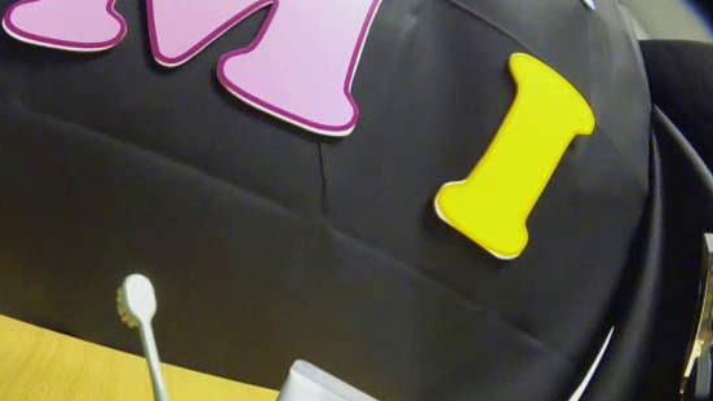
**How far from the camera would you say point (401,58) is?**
44.9 cm

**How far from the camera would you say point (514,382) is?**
61.3 cm

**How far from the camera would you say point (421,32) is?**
46.0 cm

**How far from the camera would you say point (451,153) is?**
48.9 cm

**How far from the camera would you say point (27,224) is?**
30.6 cm

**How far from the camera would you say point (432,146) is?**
47.5 cm

